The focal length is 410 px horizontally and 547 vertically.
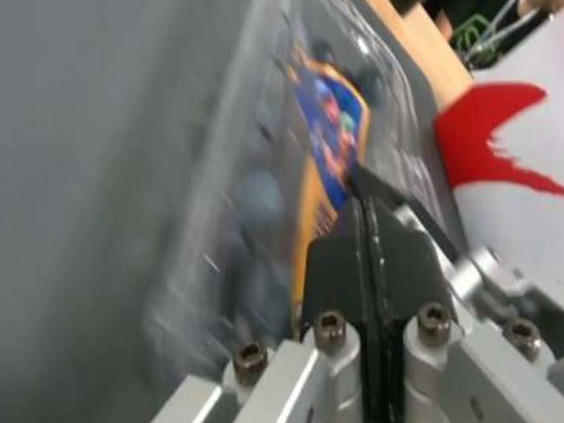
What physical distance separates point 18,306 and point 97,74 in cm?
5.9

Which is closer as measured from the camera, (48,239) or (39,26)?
(48,239)

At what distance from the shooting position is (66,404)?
0.088 metres

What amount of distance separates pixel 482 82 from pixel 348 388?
323 millimetres

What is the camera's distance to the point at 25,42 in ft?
0.376

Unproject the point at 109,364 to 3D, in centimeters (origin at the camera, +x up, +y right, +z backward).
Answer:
(-2.6, -3.8, -9.7)

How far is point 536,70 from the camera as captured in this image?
30.6cm

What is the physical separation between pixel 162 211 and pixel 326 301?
0.173 ft

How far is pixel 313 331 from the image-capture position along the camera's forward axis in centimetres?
9.7

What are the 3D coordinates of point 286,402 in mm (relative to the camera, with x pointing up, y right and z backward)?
(-26, 1, -76)

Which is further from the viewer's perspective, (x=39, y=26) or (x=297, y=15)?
(x=297, y=15)

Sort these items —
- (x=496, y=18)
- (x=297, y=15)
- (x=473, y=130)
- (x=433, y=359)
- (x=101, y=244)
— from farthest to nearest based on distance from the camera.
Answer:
1. (x=496, y=18)
2. (x=473, y=130)
3. (x=297, y=15)
4. (x=101, y=244)
5. (x=433, y=359)

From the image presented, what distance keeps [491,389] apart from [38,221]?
99 millimetres

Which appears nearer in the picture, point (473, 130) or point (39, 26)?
point (39, 26)

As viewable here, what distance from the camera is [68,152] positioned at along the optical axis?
0.110 metres

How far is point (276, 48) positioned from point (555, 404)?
17.6 cm

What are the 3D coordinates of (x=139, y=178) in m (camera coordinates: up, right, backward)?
(0.007, -0.041, -0.123)

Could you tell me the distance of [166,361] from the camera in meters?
0.106

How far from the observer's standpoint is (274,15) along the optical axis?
222mm

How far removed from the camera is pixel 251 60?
190 mm

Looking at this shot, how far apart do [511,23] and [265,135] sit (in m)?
1.700

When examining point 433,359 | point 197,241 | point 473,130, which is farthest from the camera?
point 473,130

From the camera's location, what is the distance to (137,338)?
10.3 cm
